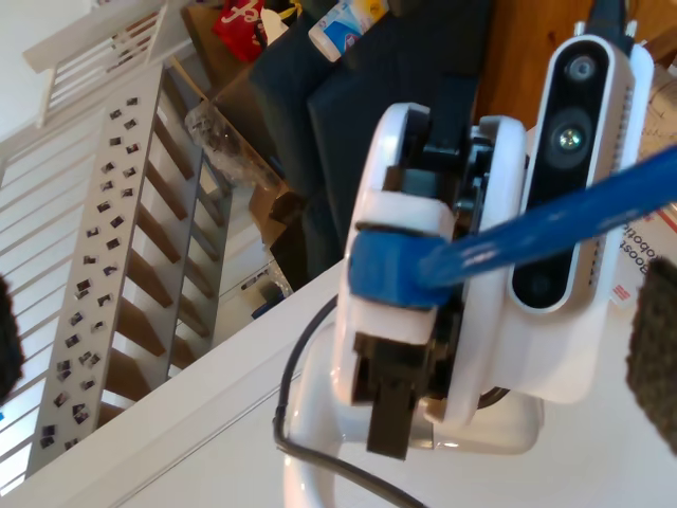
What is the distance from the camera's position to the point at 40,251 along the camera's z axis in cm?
425.0

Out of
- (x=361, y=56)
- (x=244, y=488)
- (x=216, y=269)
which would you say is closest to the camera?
(x=244, y=488)

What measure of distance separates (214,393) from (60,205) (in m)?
3.229

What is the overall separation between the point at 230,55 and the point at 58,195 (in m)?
1.548

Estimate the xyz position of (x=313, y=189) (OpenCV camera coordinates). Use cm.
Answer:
(-13.6, -25.7, 268.2)

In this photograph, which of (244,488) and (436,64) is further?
(436,64)

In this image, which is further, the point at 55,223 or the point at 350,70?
the point at 55,223

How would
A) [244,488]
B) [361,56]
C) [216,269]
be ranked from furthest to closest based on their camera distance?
[216,269] → [361,56] → [244,488]

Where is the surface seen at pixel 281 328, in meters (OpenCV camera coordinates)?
(-0.163, 0.195, 1.631)

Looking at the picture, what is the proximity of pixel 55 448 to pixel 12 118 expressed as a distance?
2.230m

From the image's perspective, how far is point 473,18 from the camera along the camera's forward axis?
7.793ft

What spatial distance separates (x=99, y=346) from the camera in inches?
142.72

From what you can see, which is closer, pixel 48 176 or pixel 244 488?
pixel 244 488

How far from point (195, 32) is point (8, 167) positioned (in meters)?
1.735

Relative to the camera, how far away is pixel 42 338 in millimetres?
3978

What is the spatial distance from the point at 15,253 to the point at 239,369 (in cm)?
327.9

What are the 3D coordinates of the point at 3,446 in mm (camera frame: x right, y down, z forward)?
(-1981, 1124, 3746)

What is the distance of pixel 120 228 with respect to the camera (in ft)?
13.271

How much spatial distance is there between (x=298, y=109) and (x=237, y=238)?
3353 millimetres

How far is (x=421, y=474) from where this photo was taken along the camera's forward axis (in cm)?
132.0

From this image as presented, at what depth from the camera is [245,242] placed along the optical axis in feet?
17.616

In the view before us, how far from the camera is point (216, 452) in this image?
1.536 m

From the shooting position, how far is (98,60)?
13.687ft
